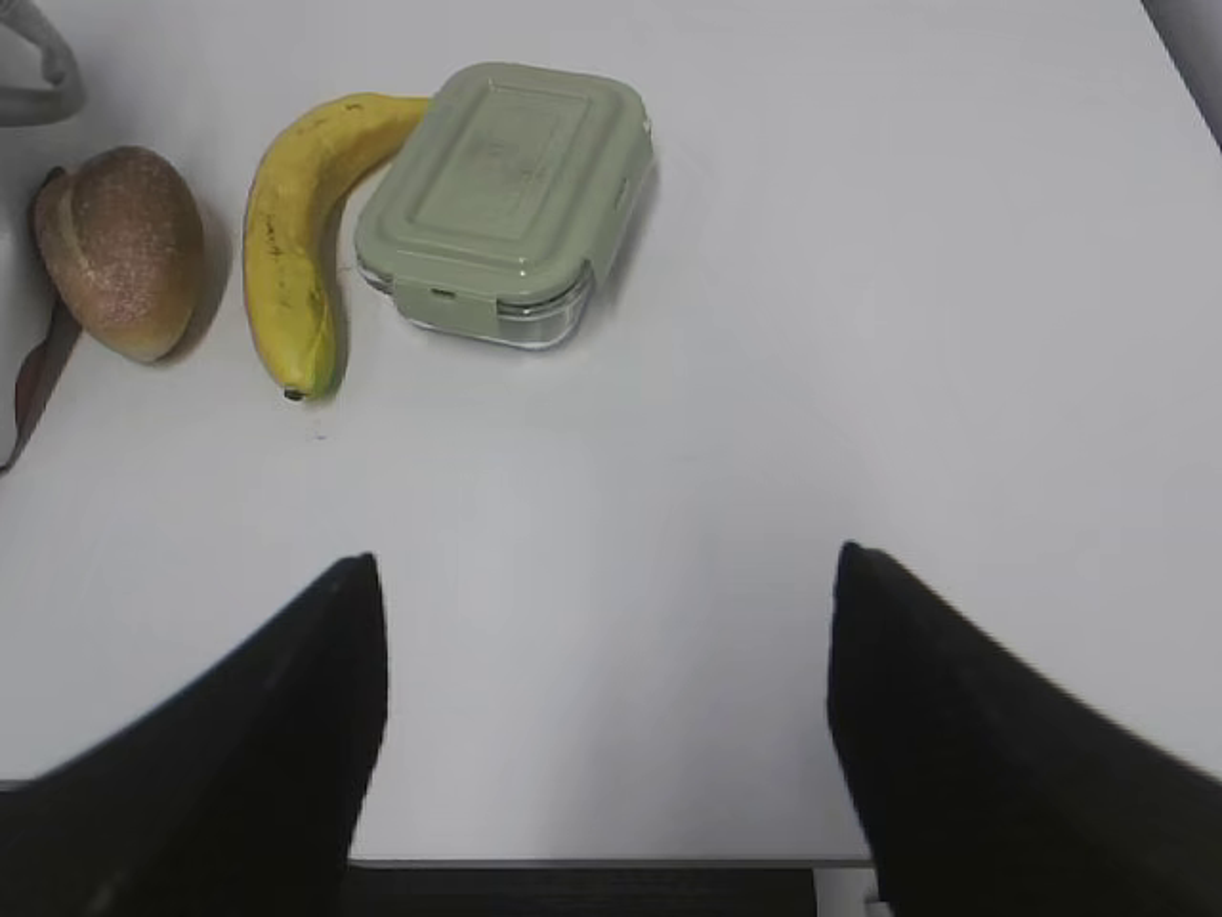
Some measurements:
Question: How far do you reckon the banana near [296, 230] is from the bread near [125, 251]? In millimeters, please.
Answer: Approx. 71 millimeters.

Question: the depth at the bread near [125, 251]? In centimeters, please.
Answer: Approx. 39.9 centimeters.

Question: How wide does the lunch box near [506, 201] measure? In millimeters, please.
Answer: Approx. 110 millimeters.

